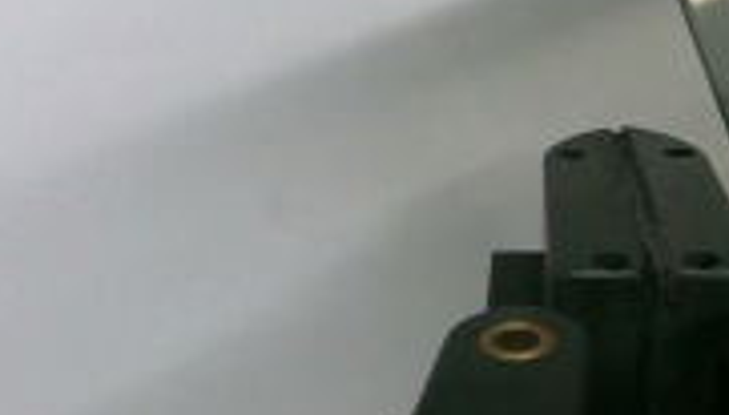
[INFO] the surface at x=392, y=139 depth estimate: 0.13 meters
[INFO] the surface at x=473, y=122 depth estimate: 0.13 meters
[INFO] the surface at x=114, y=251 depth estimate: 0.12 meters
